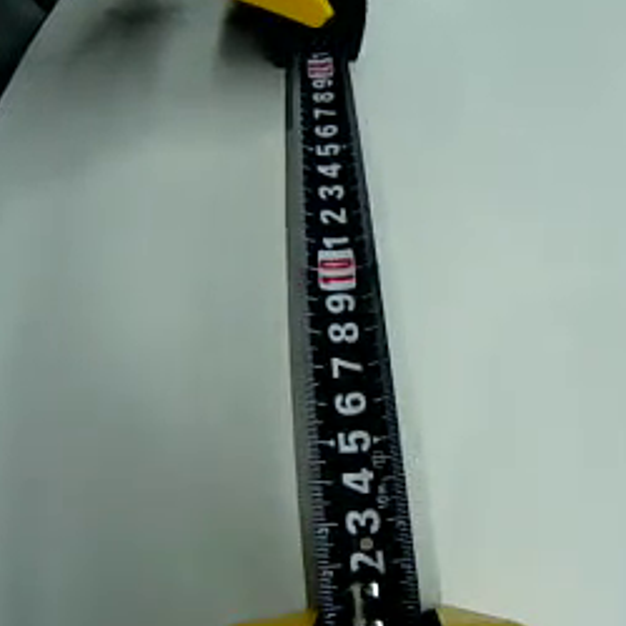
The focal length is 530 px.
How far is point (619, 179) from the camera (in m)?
0.18
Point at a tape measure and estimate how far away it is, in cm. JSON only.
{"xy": [351, 454], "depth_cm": 12.8}
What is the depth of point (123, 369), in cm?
15.3
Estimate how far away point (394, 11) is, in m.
0.22
